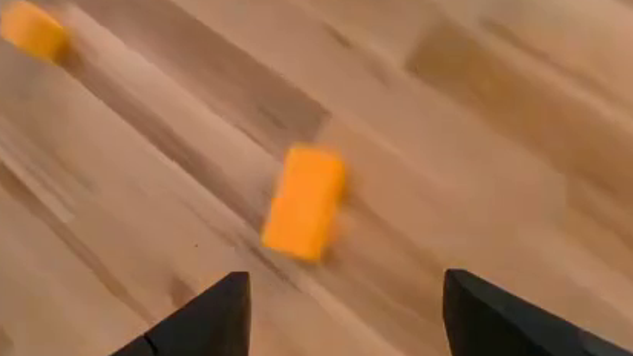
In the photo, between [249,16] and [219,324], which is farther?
[249,16]

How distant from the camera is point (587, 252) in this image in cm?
26.2

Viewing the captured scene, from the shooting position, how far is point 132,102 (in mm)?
357

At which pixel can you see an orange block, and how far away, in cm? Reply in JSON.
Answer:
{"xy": [307, 201], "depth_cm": 27.8}

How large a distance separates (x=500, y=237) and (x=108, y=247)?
25.8 centimetres

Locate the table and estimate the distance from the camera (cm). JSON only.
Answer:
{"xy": [543, 128], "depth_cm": 27.8}

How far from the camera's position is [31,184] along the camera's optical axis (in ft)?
1.223

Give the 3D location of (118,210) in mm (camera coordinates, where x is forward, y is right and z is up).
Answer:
(347, -140, -23)

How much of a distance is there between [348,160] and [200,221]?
10.7cm

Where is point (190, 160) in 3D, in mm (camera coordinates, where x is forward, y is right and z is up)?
(337, -85, 12)

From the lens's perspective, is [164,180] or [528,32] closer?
[528,32]

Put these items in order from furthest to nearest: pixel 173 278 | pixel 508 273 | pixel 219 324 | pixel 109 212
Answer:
pixel 109 212 > pixel 173 278 > pixel 508 273 > pixel 219 324

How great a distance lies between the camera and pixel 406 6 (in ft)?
1.019

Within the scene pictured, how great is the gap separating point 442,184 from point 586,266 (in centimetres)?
8.6

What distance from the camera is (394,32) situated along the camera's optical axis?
1.018ft

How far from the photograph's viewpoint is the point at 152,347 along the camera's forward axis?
6.9 cm

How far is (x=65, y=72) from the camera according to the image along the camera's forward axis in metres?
0.379

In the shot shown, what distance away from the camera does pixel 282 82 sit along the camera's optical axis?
0.326m

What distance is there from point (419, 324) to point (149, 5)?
289mm
